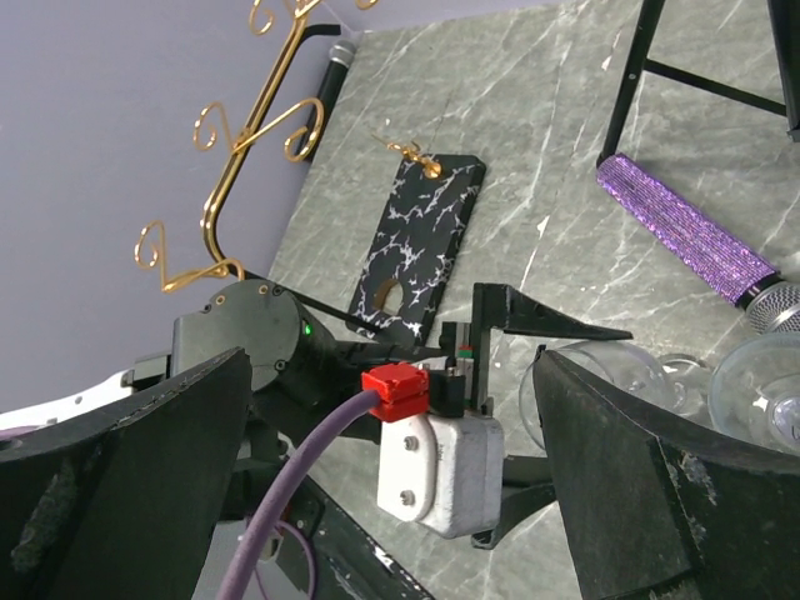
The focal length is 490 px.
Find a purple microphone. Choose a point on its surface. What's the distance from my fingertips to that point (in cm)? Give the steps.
Where the fingertips would meet: at (391, 358), depth ≈ 14.9 cm
Purple microphone: at (731, 268), depth ≈ 38.5 cm
Forward = object depth − fingertip depth = 38.5 − 14.9 = 23.6 cm
Right of the fingertips ≈ 26.1 cm
Down from the fingertips ≈ -4.2 cm
Distance = √(forward² + right² + down²) = √(23.6² + 26.1² + (-4.2)²) = 35.4 cm
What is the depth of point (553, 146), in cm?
56.6
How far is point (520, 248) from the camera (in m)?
0.561
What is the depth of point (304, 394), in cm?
23.0
